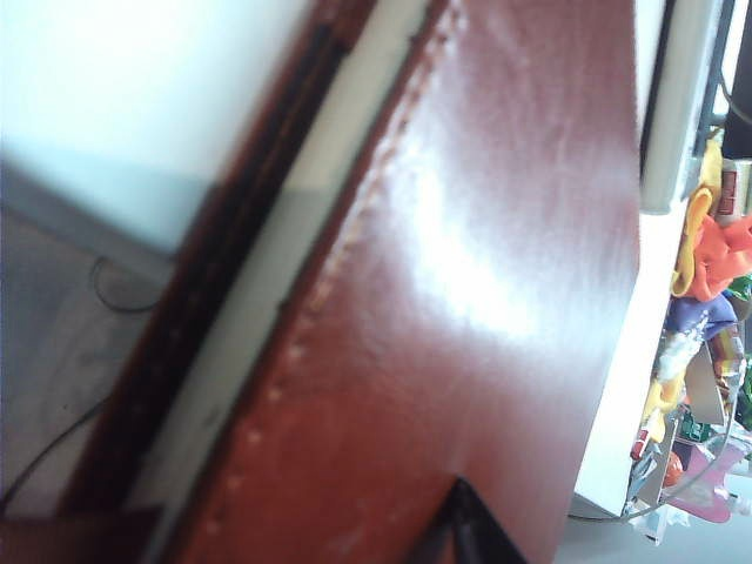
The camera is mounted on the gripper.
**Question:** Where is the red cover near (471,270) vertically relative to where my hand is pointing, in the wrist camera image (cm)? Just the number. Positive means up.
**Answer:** 4.1

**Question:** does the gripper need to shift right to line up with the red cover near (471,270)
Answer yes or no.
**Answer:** Yes

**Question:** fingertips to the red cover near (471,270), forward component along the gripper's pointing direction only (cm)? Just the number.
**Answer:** 0.9

